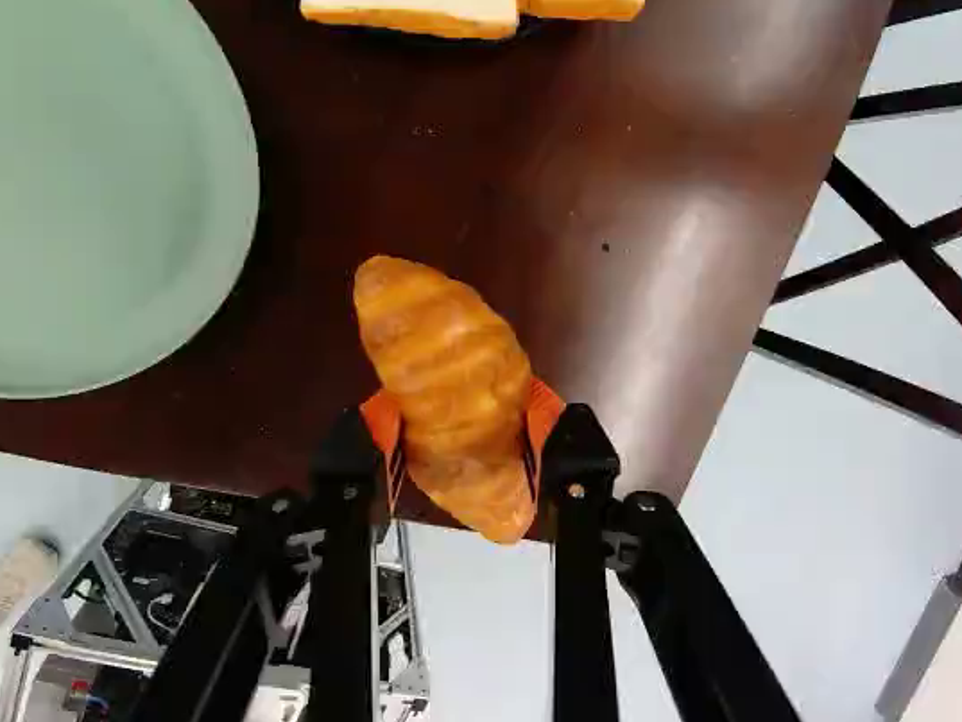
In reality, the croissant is 5.0cm wide.
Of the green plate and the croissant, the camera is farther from the green plate.
